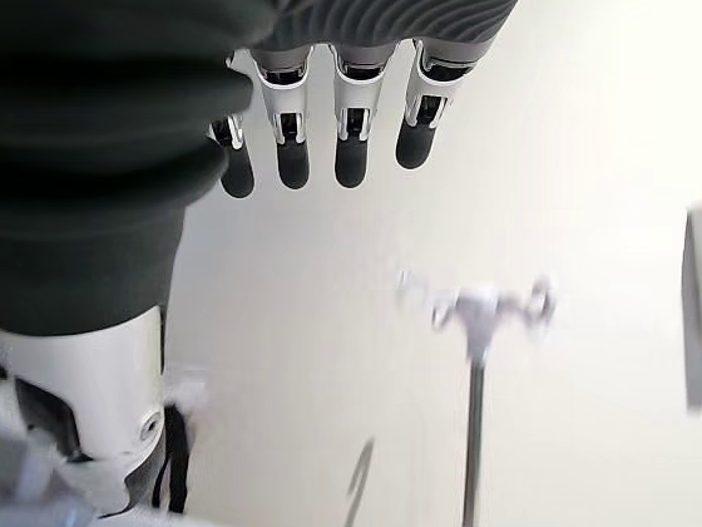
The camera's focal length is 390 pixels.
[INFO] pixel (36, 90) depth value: 0.035 m
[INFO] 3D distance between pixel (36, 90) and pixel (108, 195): 0.012 m
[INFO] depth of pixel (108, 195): 0.044 m
